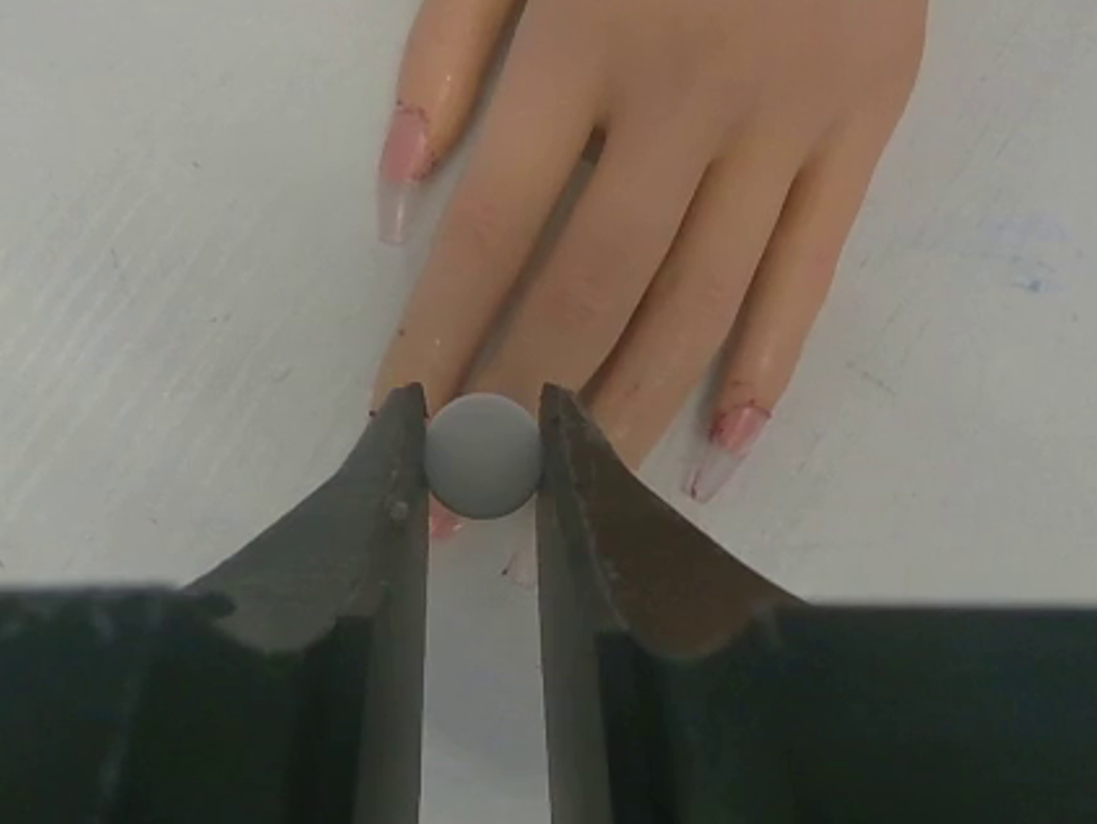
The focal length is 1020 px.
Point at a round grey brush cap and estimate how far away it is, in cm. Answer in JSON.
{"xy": [484, 437], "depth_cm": 12.6}
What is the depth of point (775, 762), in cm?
3.5
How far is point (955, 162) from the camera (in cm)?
19.5
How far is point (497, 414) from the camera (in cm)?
12.6
